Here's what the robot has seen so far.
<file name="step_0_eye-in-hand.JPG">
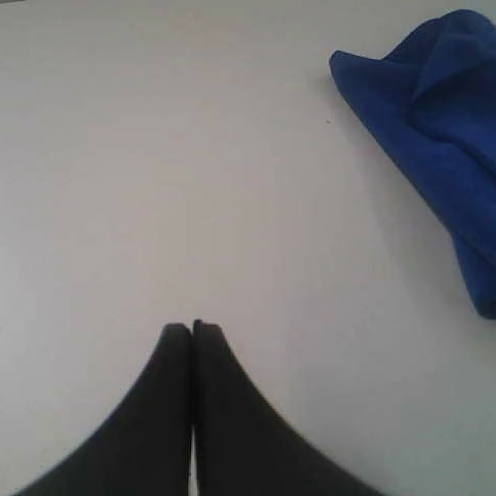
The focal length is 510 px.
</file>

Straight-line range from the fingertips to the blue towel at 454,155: 11.1in.
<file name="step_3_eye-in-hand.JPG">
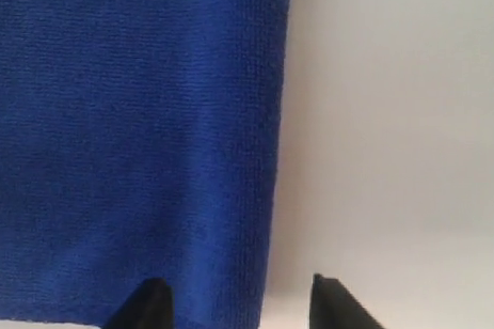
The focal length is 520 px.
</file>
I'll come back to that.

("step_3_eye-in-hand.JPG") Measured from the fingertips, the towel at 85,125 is 2.7in away.
